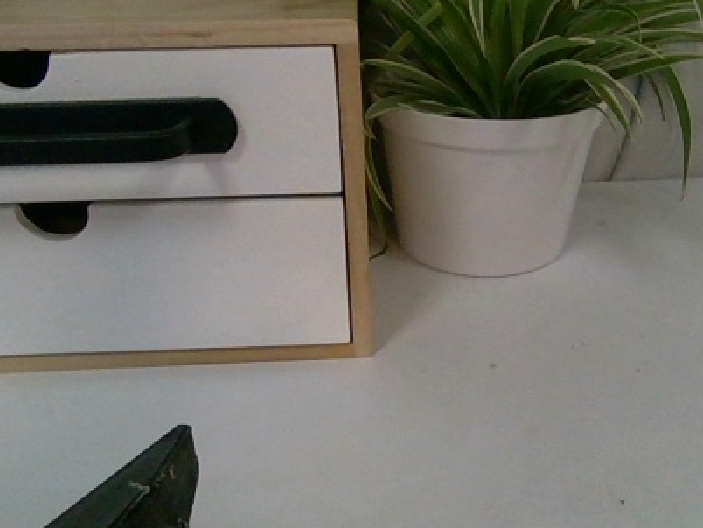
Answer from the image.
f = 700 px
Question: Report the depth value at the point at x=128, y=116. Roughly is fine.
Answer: ~35 centimetres

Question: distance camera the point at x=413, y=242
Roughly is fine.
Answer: ~55 centimetres

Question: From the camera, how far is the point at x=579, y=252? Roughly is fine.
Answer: ~56 centimetres

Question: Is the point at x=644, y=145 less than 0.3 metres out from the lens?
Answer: Nope

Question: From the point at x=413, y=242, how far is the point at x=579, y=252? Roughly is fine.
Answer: ~14 centimetres

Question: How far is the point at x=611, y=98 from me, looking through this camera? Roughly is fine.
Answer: ~41 centimetres

